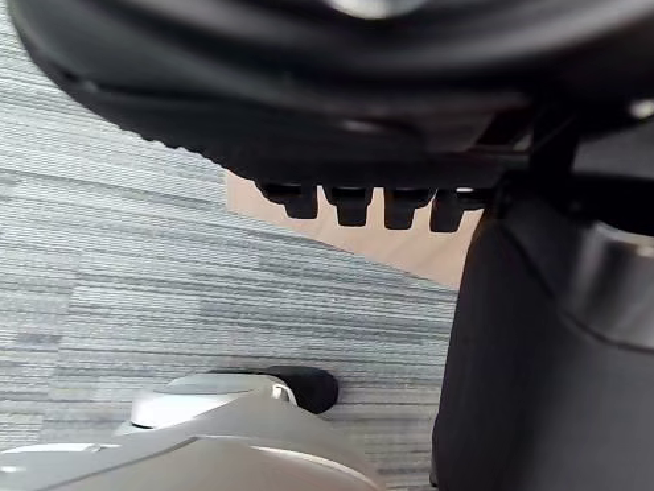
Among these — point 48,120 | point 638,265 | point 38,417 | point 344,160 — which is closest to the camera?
point 638,265

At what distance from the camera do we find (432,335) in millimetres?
658

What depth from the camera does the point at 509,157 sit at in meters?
0.054

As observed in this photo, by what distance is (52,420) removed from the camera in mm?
521

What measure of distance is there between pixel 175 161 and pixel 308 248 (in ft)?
0.791

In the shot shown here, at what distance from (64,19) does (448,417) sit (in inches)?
2.80

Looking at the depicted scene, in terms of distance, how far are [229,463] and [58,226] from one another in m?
0.617

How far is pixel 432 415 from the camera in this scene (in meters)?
0.616

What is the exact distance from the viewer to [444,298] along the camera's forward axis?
26.89 inches

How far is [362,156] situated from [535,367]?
38mm

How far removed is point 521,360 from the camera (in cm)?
4.4

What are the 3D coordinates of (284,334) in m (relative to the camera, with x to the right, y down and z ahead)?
(-0.063, 0.135, 0.607)

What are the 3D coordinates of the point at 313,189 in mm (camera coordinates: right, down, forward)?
(-4, -16, 112)

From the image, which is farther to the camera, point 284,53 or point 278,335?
point 278,335

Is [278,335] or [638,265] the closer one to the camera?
[638,265]

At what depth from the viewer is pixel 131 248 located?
600 mm

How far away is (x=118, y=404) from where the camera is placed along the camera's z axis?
1.769 ft

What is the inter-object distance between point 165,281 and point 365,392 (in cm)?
33.6

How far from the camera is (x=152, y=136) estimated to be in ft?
0.239

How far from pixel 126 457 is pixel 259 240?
1.861ft

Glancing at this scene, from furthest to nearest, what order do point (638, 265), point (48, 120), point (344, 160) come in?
point (48, 120)
point (344, 160)
point (638, 265)

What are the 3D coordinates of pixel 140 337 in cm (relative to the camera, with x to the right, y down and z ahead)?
(-24.8, 12.5, 56.8)

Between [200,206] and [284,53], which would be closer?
[284,53]
